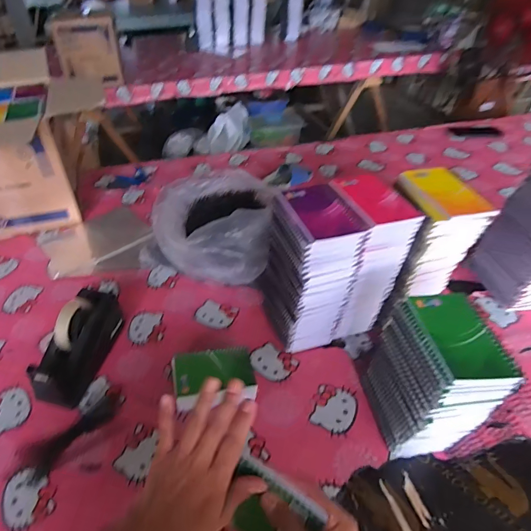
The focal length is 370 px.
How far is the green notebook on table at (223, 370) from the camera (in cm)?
62.9
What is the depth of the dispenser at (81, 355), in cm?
67.3
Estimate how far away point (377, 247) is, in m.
0.616
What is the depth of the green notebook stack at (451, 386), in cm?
54.6
